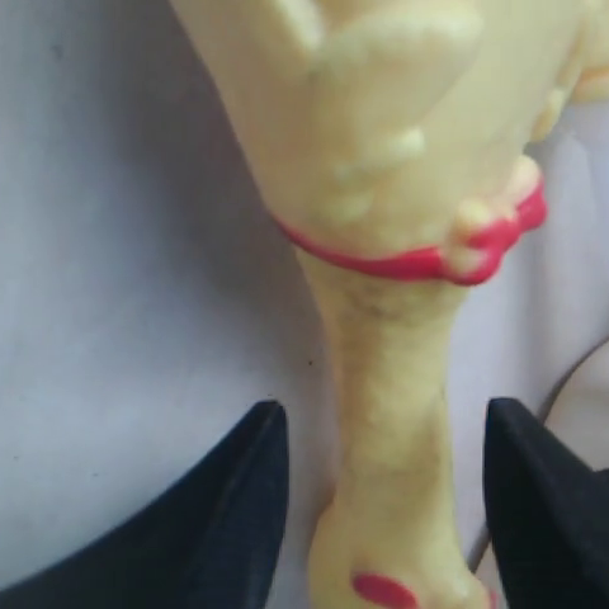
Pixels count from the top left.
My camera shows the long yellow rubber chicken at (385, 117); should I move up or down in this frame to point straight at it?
In the wrist camera frame, the gripper points at the long yellow rubber chicken at (385, 117) by going up.
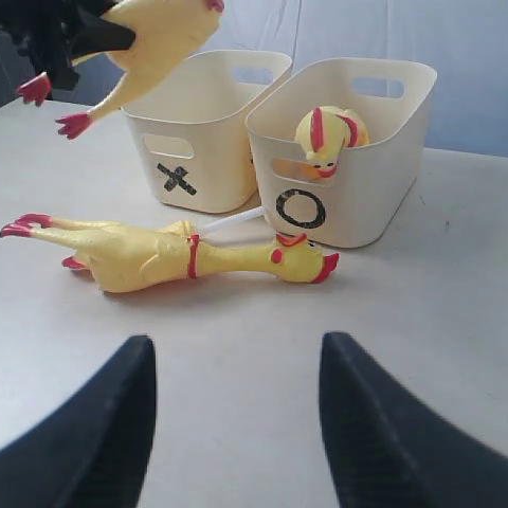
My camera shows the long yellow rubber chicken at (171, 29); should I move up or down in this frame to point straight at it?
In the wrist camera frame, the gripper points at the long yellow rubber chicken at (171, 29) by going up.
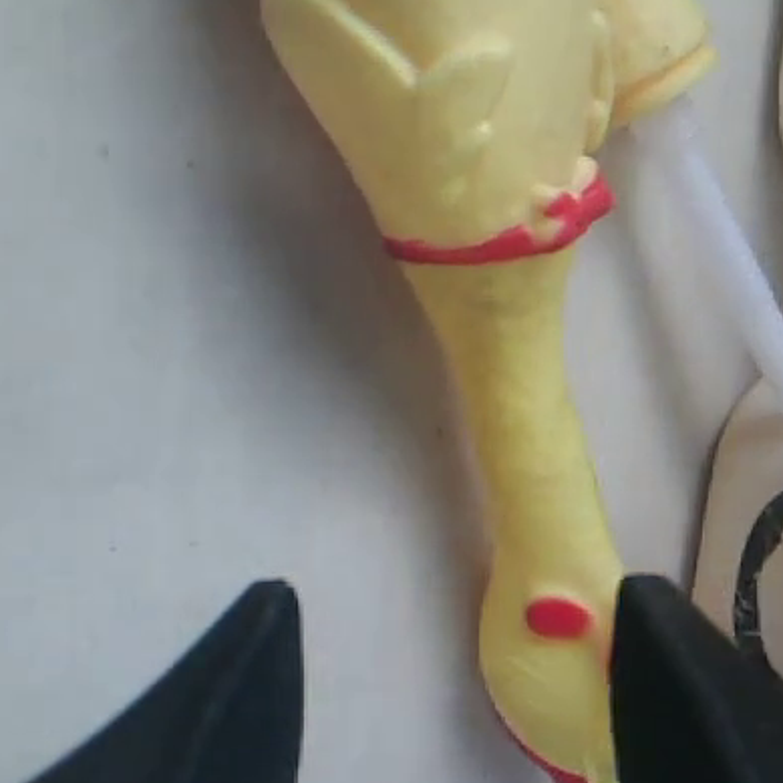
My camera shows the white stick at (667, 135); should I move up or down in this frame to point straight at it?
In the wrist camera frame, the gripper points at the white stick at (667, 135) by going up.
